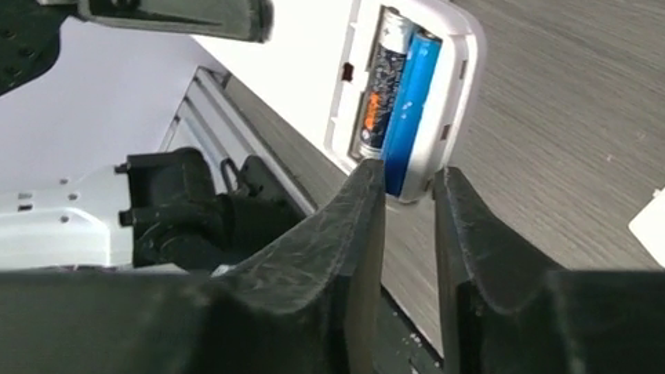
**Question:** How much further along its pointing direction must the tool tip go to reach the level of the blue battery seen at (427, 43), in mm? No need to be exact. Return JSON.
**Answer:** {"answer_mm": 13}

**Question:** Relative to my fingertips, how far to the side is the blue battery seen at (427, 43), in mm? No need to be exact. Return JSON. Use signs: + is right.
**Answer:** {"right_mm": 5}

